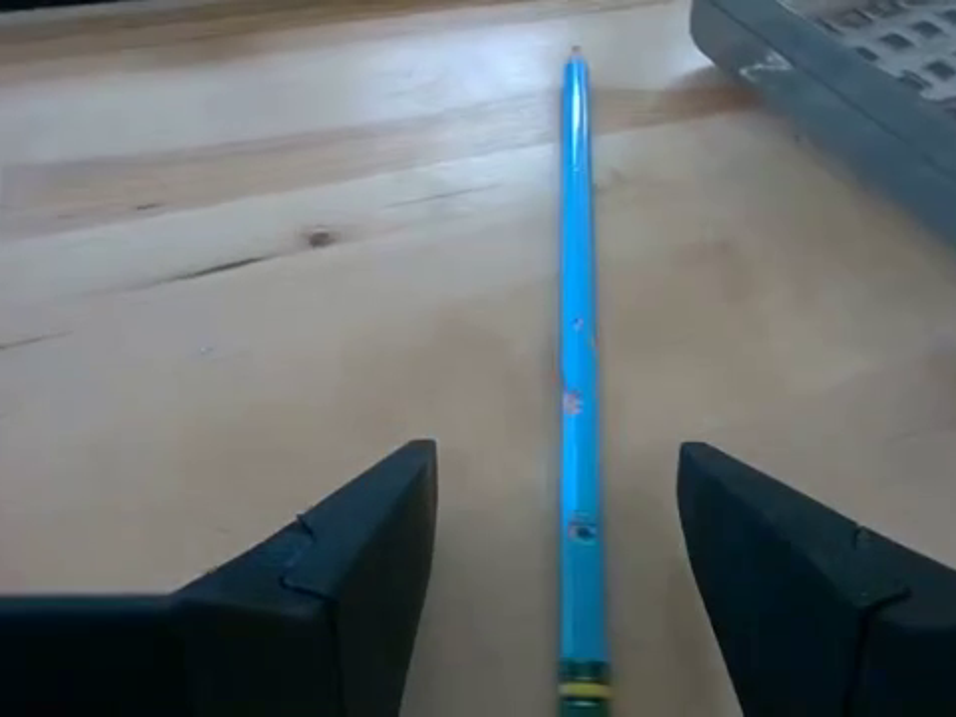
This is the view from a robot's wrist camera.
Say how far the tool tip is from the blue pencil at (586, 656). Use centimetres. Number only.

2.8

